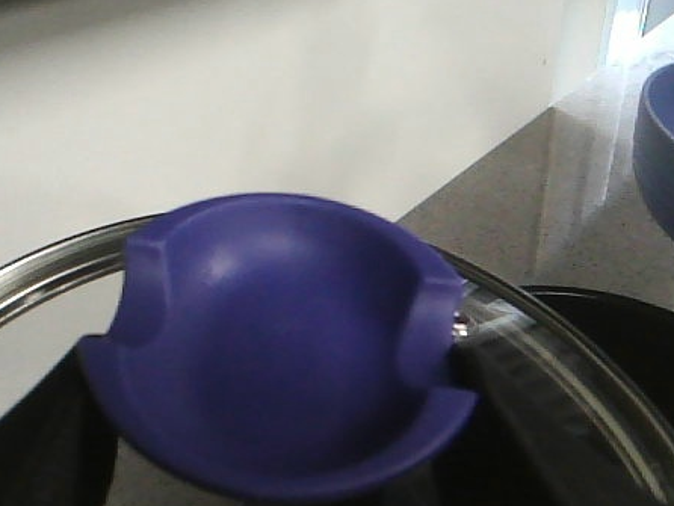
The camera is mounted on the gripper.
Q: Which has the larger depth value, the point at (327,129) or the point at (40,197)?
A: The point at (327,129), it's more distant.
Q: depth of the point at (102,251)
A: Looks like 193 mm.
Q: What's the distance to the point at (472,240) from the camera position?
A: That's 664 mm.
